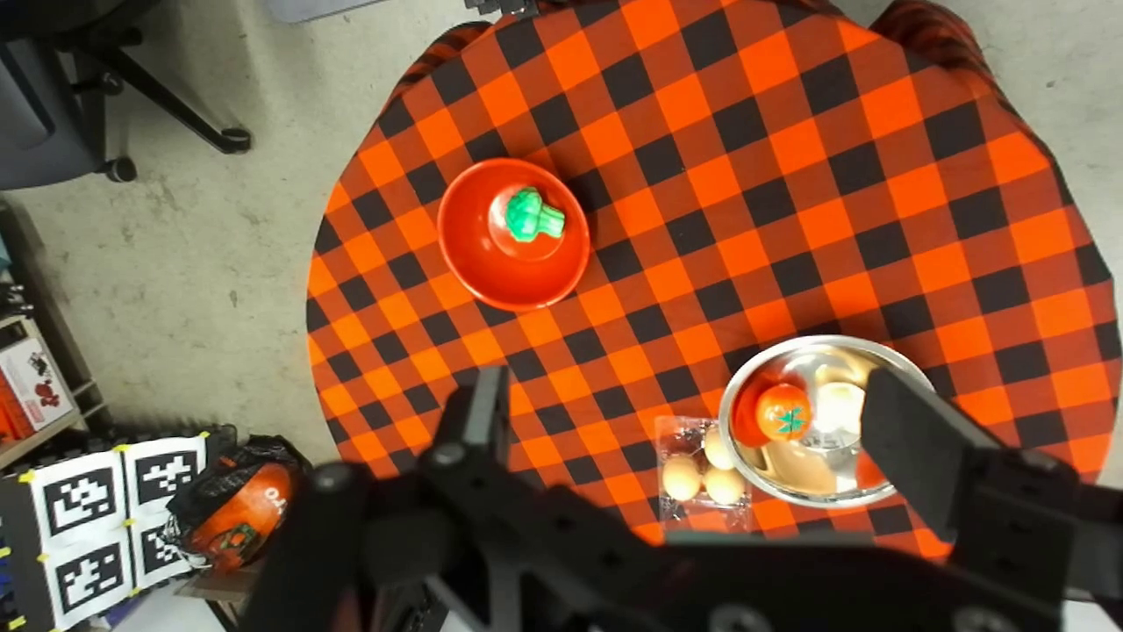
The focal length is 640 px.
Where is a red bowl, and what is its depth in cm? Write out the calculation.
Location: (520, 277)
Edges: (460, 175), (567, 294)
Size in the image = √((567 - 460)² + (294 - 175)²) = 160 px
Physical size ≈ 16.1 cm
Depth = focal length · physical size / size in the image = 640 · 16.1 / 160 = 64.4 cm
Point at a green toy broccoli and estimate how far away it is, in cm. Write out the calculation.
Location: (532, 218)
Edges: (510, 200), (549, 235)
Size in the image = √((549 - 510)² + (235 - 200)²) = 52 px
Physical size ≈ 5.3 cm
Depth = focal length · physical size / size in the image = 640 · 5.3 / 52 = 65.2 cm
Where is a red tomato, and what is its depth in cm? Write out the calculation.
Location: (782, 405)
Edges: (783, 384), (783, 440)
Size in the image = 440 - 384 = 56 px
Physical size ≈ 5.7 cm
Depth = focal length · physical size / size in the image = 640 · 5.7 / 56 = 65.1 cm
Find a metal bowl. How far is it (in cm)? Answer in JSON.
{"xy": [801, 470], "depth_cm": 68.6}
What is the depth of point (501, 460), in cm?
12.6
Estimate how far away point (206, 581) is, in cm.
173.7
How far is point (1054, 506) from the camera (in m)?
0.098
